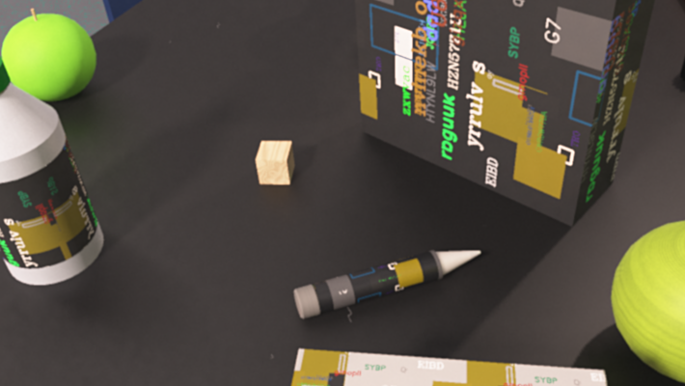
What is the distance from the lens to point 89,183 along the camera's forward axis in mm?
547

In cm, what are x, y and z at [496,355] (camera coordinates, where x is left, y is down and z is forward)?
(-8.5, 9.0, 40.6)

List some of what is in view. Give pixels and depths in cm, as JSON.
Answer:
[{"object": "bottle", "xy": [21, 174], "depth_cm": 41.4}, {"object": "cube", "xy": [275, 162], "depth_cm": 51.9}, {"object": "marker", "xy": [377, 281], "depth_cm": 43.2}]

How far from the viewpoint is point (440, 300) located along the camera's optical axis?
1.439 feet

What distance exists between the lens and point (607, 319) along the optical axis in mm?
421

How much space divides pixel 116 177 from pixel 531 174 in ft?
1.003

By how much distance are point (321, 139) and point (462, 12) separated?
0.553ft

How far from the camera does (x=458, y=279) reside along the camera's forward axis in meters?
0.451

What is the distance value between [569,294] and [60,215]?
0.314m

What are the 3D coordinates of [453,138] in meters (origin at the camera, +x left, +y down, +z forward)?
(-0.078, -0.038, 0.510)

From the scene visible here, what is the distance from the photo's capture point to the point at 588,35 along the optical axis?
15.66 inches

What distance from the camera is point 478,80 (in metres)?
0.467

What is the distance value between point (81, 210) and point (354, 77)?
276 mm

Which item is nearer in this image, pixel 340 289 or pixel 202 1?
pixel 340 289

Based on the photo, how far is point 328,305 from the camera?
0.426 metres

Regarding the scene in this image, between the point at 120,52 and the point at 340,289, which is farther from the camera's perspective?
the point at 120,52

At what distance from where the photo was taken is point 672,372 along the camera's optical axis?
14.24 inches
